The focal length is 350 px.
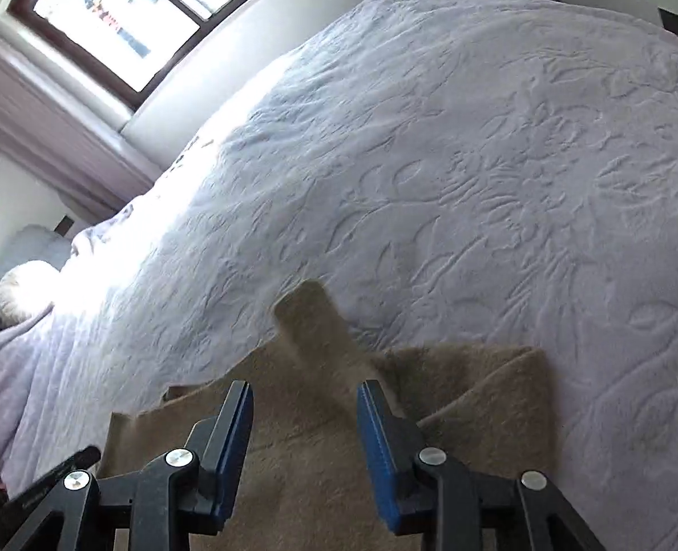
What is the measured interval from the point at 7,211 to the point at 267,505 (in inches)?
91.03

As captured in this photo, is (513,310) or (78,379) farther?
(78,379)

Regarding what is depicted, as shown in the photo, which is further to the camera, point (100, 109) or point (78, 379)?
point (100, 109)

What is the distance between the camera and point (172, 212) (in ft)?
2.632

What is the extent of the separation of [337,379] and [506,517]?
0.418 feet

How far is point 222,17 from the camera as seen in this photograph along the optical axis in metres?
1.376

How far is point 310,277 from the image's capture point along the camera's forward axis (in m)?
0.266

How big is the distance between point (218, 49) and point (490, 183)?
1.725 meters

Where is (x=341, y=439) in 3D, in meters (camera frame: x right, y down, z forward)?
(0.003, 0.081, 0.163)

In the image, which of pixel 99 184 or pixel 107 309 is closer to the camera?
pixel 107 309

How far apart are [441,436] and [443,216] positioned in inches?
5.20

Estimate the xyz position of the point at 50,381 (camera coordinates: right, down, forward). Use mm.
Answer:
(-854, 301, 755)

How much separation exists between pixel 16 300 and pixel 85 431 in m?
1.071

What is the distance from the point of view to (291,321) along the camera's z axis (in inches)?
8.40

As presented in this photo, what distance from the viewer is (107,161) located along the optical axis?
160.9cm

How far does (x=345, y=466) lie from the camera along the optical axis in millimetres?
150

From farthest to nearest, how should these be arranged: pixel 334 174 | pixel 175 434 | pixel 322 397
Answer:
pixel 334 174 > pixel 175 434 > pixel 322 397

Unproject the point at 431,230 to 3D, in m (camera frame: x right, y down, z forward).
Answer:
(0.057, -0.028, 0.212)

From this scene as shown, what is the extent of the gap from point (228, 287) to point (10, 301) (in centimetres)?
139.7

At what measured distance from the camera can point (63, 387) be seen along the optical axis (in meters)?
0.687

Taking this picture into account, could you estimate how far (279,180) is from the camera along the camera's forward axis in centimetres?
39.4

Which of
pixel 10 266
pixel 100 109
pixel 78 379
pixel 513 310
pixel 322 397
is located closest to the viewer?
pixel 513 310

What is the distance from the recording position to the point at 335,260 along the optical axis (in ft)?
0.847
